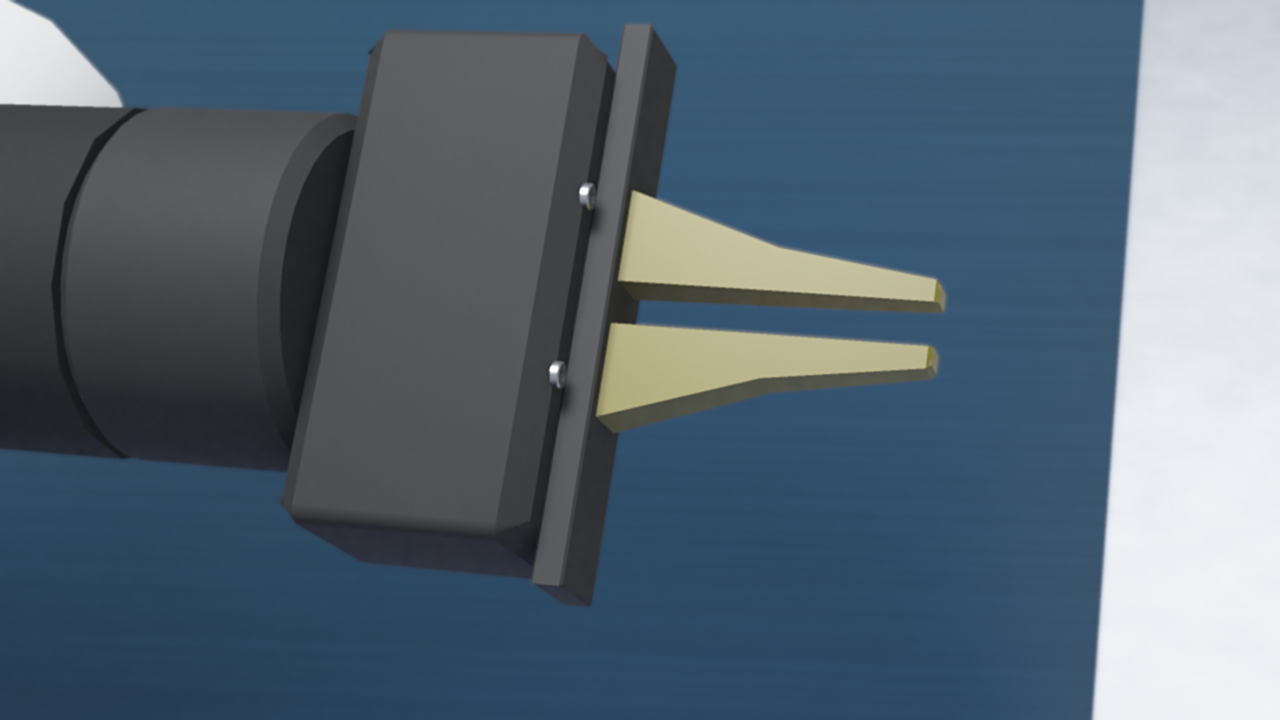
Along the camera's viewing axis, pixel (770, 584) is 79.2cm out.
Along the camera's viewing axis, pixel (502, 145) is 42.6cm out.
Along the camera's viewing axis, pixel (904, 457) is 76.0cm out.
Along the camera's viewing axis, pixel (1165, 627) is 194.0cm out.
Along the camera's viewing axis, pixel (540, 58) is 42.9cm out.
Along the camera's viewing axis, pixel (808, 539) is 78.1cm out.
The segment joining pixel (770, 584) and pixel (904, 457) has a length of 6.9cm.
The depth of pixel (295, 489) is 41.6cm.
